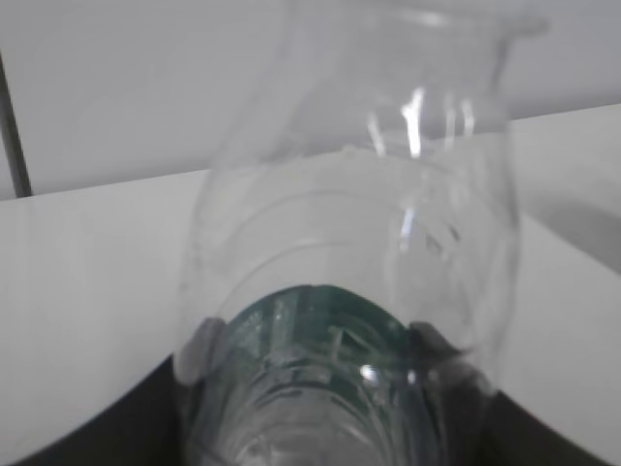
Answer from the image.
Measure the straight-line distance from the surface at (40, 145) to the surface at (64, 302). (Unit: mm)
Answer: approximately 109 mm
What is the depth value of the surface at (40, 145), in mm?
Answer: approximately 277 mm
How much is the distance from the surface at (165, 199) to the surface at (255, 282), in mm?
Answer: approximately 95 mm
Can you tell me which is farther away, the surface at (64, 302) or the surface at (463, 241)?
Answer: the surface at (463, 241)
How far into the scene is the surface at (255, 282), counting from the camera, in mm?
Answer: approximately 244 mm
